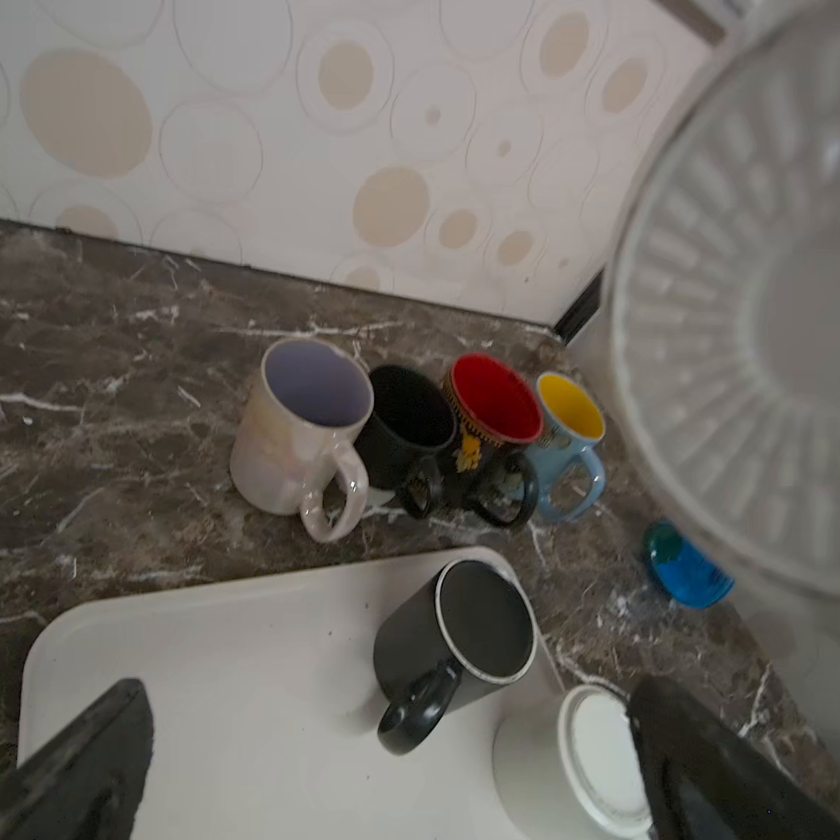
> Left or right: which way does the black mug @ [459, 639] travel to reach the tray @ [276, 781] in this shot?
Left.
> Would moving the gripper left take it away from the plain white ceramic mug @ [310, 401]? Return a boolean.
False
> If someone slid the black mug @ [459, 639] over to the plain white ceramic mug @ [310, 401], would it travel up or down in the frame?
Up.
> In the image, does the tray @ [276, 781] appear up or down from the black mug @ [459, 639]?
Down.
